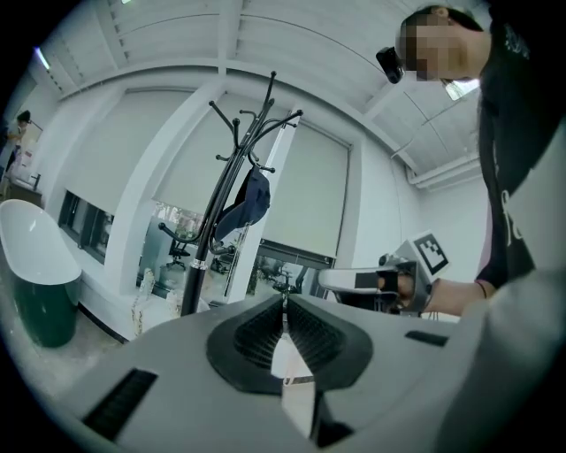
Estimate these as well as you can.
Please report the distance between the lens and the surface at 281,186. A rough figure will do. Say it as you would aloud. one hundred thirteen centimetres
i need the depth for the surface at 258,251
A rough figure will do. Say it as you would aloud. one hundred ten centimetres
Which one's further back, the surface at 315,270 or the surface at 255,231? the surface at 315,270
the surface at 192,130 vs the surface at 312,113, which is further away the surface at 312,113
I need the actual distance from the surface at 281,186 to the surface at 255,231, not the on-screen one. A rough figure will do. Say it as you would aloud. fifty-one centimetres
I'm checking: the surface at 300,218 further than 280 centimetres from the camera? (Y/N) N
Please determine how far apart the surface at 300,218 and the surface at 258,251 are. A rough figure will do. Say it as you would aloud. forty-five centimetres
